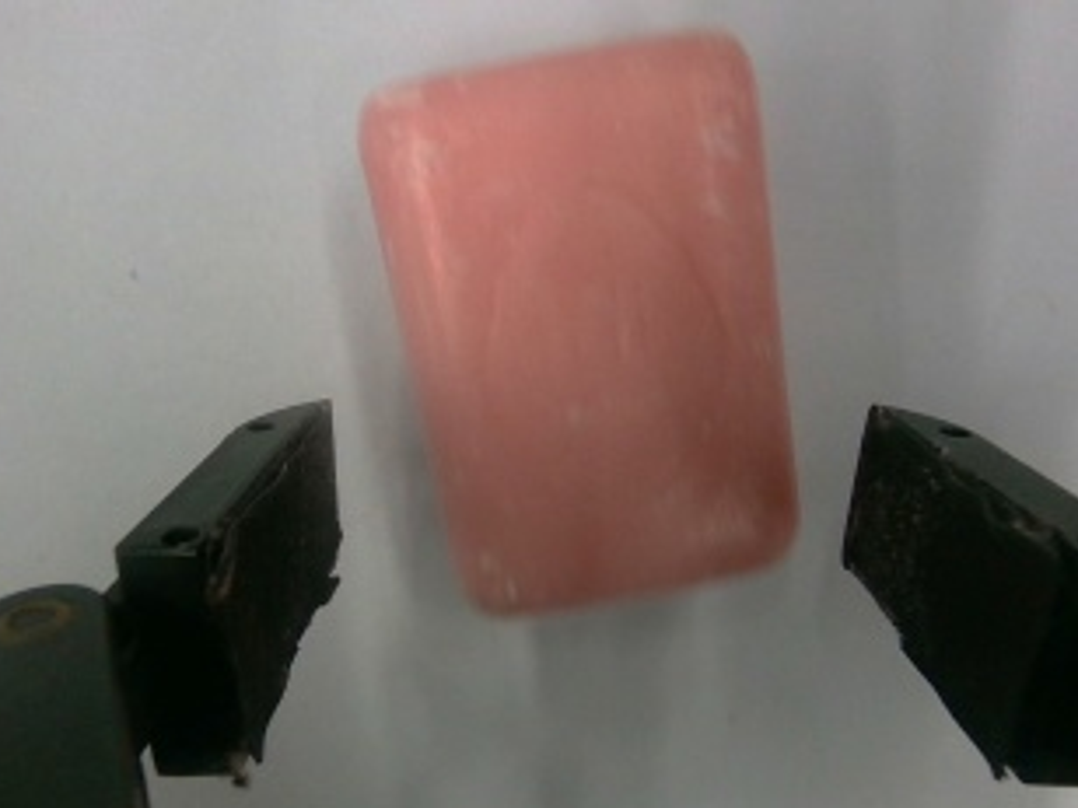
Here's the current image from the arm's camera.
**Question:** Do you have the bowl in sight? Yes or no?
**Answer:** no

